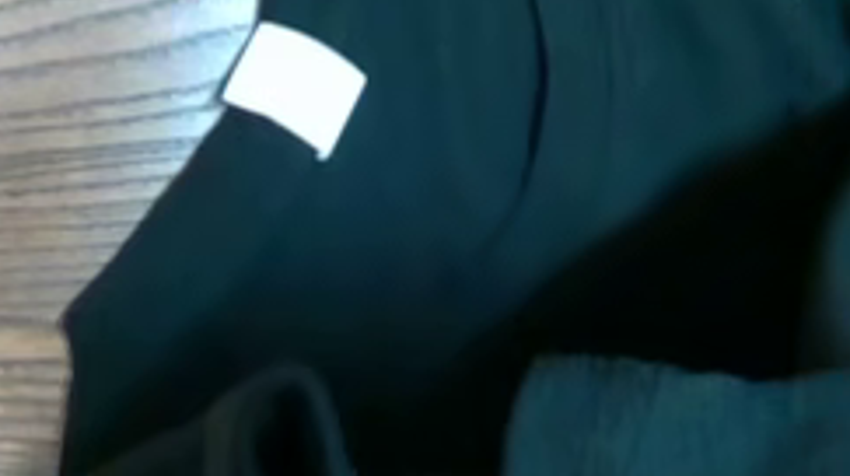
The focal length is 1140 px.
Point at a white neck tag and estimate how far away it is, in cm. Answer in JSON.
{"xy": [295, 82], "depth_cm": 31.8}
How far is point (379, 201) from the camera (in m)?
0.32
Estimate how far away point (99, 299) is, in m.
0.32
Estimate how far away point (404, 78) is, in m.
0.32
